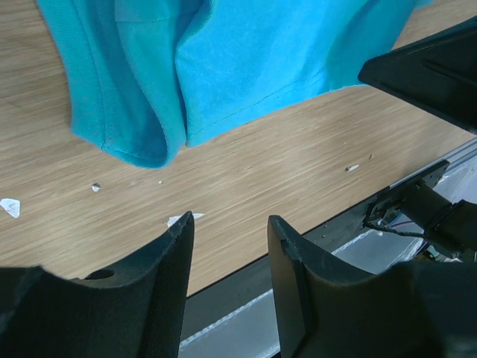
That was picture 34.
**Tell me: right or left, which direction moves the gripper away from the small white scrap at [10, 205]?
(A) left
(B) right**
B

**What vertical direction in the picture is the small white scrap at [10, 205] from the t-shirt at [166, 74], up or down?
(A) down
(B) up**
A

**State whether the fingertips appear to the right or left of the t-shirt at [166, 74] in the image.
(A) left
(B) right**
B

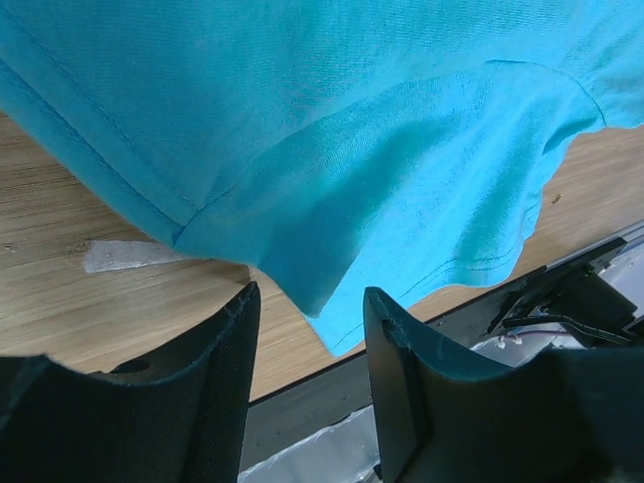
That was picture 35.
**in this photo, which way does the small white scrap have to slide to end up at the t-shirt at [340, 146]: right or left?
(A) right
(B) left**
A

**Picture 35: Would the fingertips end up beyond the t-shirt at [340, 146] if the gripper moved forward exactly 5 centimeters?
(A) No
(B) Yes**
B

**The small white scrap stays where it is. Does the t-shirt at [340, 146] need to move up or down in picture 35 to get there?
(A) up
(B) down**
B

